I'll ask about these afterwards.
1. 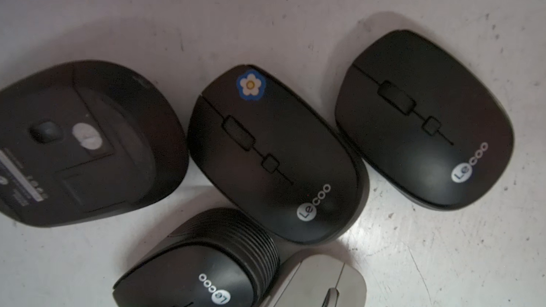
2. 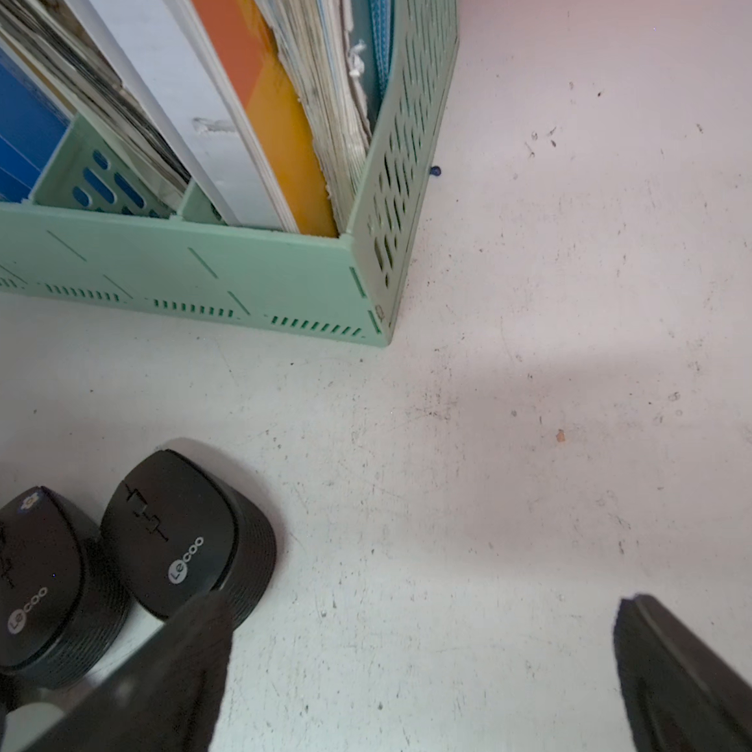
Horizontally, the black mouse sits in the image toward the left.
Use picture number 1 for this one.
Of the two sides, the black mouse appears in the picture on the right.
